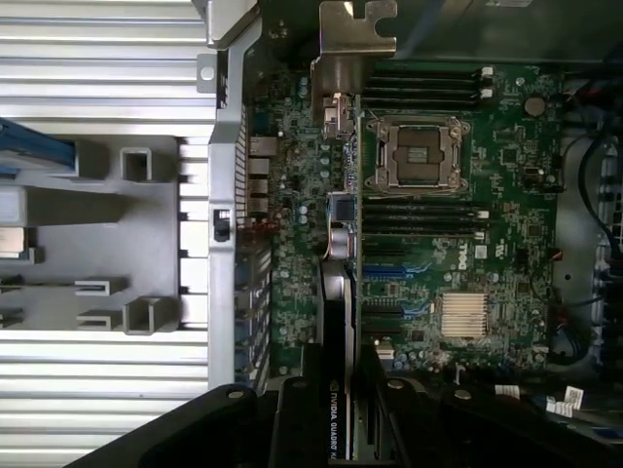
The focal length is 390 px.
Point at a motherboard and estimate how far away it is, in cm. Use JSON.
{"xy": [449, 163], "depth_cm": 37.4}
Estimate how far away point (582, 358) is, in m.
0.390
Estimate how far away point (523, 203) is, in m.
0.382
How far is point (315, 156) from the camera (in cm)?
37.8
